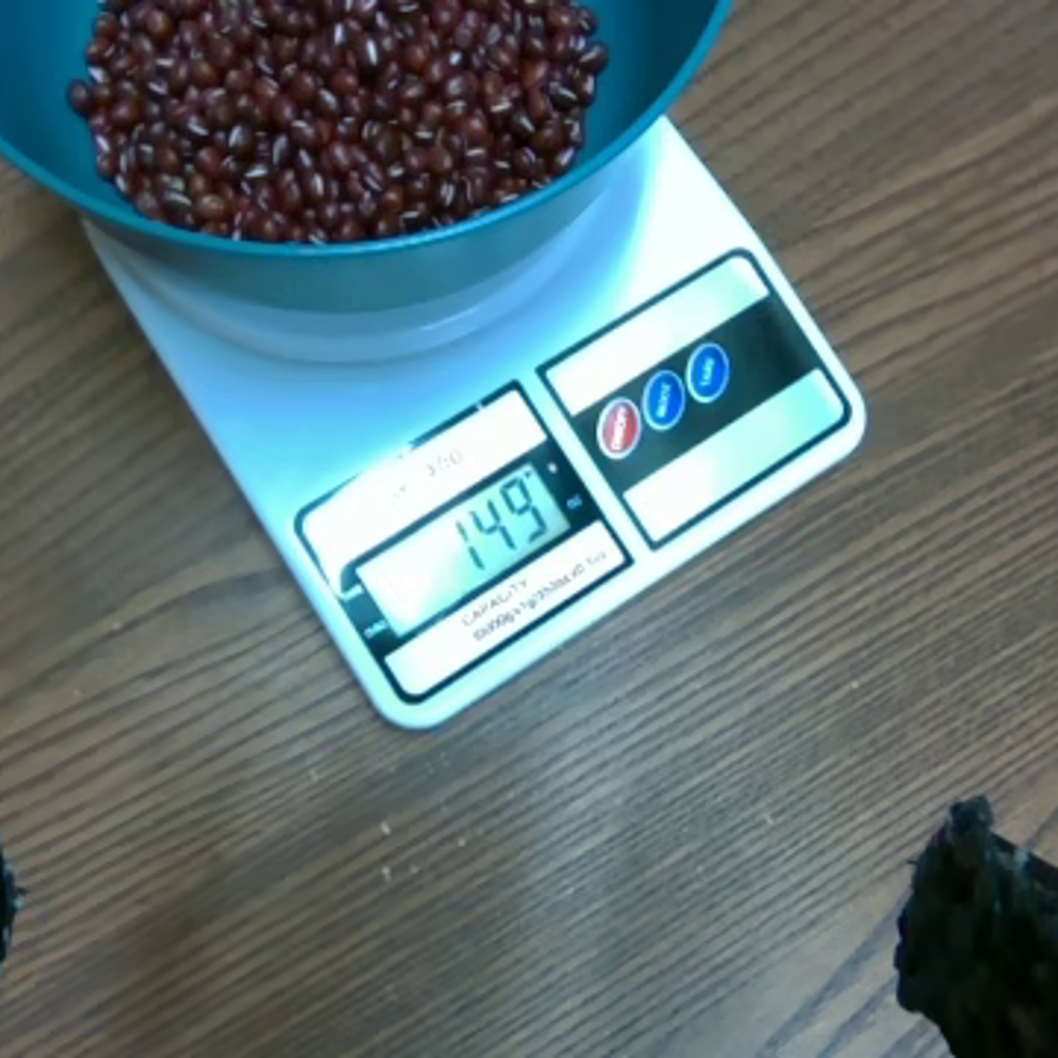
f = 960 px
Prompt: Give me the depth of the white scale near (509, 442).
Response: 9.6 inches

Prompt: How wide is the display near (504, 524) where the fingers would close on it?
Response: 0.8 inches

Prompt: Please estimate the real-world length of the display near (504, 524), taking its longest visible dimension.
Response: 2.0 inches

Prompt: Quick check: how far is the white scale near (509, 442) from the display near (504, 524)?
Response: 0.8 inches

